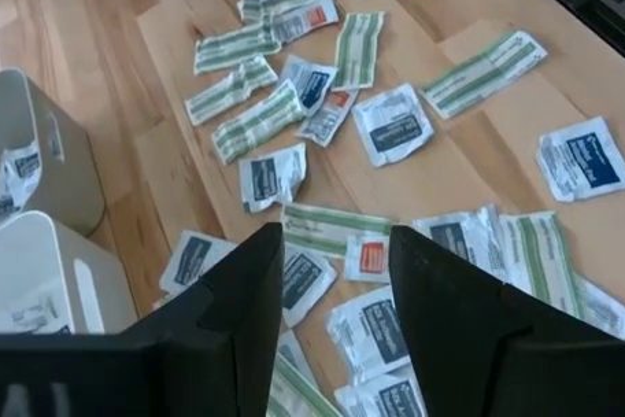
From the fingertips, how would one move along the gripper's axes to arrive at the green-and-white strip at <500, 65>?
right: 0.137 m, up: 0.019 m and forward: 0.245 m
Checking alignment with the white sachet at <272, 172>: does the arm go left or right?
left
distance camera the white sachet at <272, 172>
0.347 m
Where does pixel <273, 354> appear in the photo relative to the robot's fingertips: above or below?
below
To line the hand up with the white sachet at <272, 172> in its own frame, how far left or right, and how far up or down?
left: 0.036 m and down: 0.061 m
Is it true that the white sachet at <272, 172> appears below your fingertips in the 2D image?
no
